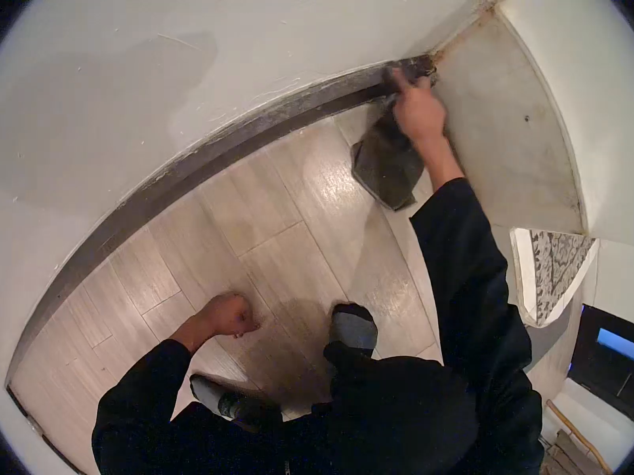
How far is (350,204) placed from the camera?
479 millimetres

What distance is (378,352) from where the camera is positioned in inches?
20.49

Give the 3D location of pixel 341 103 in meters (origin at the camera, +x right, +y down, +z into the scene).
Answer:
(0.049, -0.277, 0.448)

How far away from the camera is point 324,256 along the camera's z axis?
48.5 cm

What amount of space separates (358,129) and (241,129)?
0.770 ft

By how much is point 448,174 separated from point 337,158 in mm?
225

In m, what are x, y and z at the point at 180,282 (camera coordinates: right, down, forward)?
(-0.288, 0.094, 0.452)

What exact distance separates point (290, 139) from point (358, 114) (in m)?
0.149

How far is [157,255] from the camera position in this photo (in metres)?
0.435

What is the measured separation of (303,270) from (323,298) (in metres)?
0.073

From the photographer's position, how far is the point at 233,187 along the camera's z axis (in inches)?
17.42

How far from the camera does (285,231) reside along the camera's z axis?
1.538 ft

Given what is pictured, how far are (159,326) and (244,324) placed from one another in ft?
0.724

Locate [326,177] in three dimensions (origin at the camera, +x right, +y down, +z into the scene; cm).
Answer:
(1.7, -11.7, 46.6)

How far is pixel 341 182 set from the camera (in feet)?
1.546

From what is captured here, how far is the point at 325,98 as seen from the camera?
1.219 ft

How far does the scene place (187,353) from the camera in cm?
30.6

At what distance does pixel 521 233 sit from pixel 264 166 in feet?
1.975
